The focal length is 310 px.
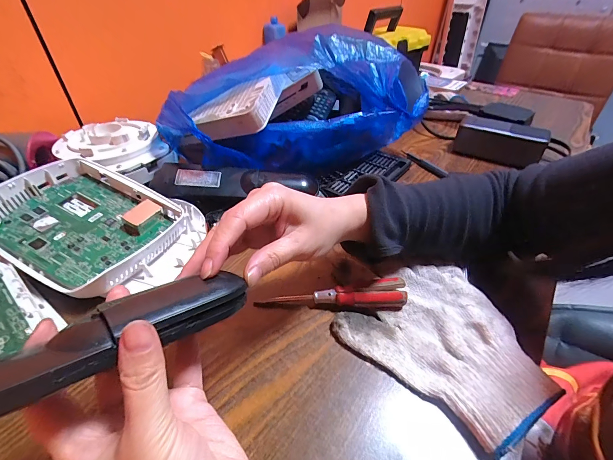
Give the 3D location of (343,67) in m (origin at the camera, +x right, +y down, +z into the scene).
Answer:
(0.053, -0.232, 0.446)

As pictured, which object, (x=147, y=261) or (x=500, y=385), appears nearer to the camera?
(x=500, y=385)

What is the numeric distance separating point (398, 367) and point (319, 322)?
0.252 feet

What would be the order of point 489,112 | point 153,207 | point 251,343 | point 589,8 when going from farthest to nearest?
point 589,8
point 489,112
point 153,207
point 251,343

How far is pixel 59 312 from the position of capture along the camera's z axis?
28.6cm

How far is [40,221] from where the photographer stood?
33.1cm

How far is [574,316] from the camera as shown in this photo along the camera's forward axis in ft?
1.628

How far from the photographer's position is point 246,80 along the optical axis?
432 millimetres

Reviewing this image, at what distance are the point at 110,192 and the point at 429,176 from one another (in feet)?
1.456

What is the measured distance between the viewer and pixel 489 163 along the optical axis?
1.652 ft

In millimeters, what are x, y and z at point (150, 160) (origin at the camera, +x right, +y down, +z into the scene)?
(-212, -94, 423)

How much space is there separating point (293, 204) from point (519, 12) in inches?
59.43

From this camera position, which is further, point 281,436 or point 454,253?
point 454,253

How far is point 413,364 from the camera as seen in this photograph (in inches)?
9.79

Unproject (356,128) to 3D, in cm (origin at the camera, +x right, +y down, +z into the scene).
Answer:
(7.0, -14.2, 43.6)

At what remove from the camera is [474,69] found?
4.397ft

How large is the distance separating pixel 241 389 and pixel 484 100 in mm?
769

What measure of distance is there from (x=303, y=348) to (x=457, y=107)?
554 millimetres

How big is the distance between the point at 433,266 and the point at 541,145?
312 mm

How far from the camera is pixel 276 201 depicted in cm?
21.3

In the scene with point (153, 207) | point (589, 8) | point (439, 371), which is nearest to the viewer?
point (439, 371)

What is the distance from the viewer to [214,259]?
18.1cm

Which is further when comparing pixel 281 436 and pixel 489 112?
pixel 489 112
